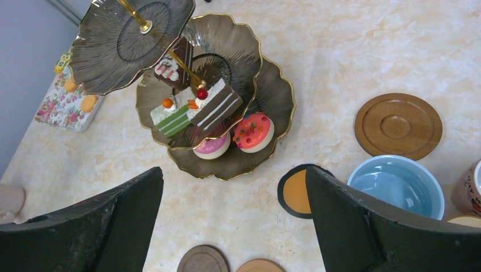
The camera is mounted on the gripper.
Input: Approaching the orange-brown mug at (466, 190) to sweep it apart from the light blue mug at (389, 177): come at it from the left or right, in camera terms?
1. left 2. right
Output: 1.
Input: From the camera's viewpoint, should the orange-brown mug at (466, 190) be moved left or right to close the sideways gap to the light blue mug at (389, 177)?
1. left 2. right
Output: 1.
